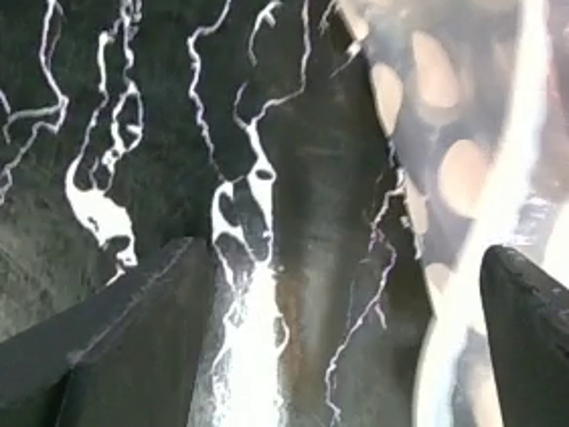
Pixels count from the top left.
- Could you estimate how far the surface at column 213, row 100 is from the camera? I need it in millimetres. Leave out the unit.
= 314
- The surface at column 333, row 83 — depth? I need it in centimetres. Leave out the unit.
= 32
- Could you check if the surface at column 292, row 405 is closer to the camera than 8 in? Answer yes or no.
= no
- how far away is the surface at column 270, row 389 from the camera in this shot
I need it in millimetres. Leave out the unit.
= 314
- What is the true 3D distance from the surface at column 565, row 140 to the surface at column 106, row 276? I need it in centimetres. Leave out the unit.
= 18
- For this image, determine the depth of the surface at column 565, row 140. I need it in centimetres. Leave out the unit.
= 19
